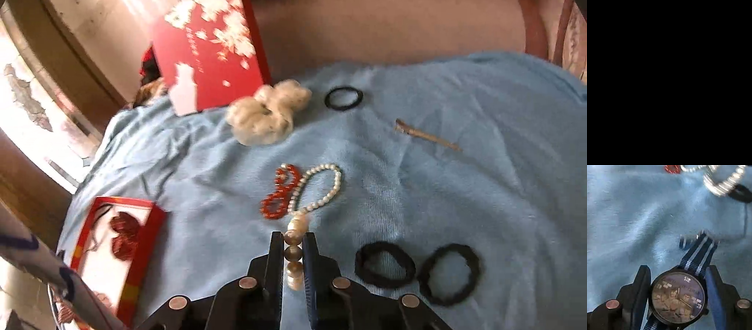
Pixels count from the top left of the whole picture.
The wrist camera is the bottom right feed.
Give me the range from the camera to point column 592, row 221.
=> Maybe 19.9 centimetres.
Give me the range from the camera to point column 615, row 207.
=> Maybe 21.5 centimetres.
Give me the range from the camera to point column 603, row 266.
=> Maybe 17.8 centimetres.
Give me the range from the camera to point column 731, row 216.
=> Maybe 26.0 centimetres.
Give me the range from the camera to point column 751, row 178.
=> Maybe 32.3 centimetres.
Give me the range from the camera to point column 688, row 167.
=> Maybe 29.0 centimetres.
